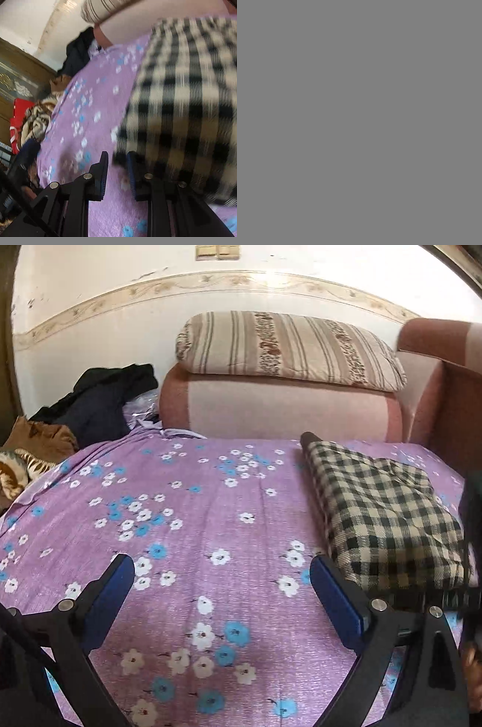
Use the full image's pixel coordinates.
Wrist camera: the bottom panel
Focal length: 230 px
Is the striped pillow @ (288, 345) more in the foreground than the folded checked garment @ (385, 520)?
no

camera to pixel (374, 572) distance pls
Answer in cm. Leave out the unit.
19.8

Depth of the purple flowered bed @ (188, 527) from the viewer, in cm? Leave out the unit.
32.1

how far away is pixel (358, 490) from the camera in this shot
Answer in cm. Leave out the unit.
30.3

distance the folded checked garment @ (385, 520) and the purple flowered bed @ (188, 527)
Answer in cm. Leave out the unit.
26.8

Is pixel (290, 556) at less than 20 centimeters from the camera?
no

